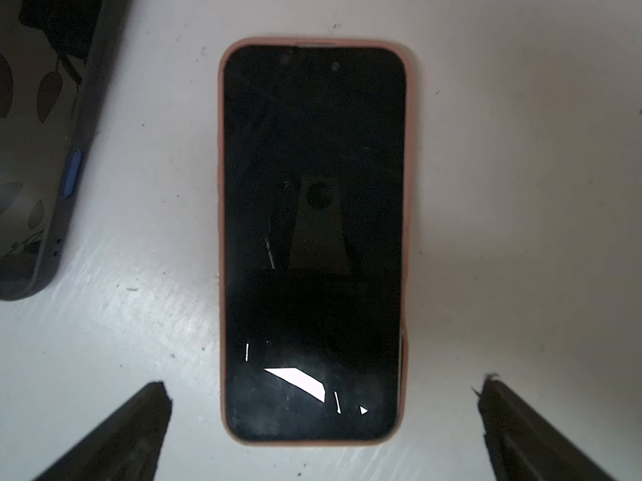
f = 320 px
TCP aim correction toward the phone: left 0.3 centimetres, up 2.1 centimetres
the phone offset from fingertips along pointing direction: 5.1 centimetres
